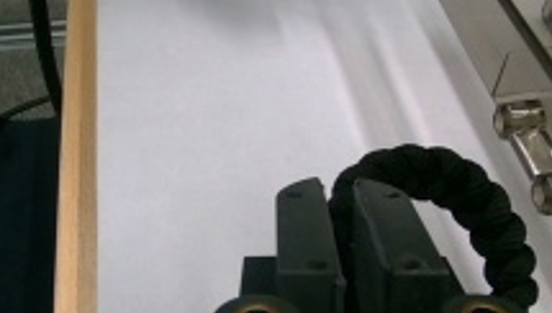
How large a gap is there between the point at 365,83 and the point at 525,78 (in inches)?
3.03

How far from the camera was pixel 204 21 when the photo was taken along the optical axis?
0.816 feet

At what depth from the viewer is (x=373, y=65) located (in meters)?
0.234

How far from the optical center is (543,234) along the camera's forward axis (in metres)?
0.181

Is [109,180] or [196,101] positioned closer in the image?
[109,180]

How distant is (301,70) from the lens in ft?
0.756

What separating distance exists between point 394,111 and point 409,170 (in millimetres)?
81

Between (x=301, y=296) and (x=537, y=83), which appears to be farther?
(x=537, y=83)

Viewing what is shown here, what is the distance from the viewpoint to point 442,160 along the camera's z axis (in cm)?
14.0

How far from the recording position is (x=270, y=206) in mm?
185

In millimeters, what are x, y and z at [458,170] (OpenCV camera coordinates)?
(46, 4, 139)

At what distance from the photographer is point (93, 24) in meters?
0.254

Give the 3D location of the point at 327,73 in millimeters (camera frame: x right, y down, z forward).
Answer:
(21, -34, 230)

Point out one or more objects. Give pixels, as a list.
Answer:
- black hair tie (448, 193)

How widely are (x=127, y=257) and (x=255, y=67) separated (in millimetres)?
97

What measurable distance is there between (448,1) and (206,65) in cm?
9.7

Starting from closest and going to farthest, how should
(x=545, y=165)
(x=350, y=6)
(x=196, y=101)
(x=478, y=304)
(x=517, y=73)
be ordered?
1. (x=478, y=304)
2. (x=545, y=165)
3. (x=517, y=73)
4. (x=196, y=101)
5. (x=350, y=6)

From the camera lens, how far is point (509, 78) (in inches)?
6.57
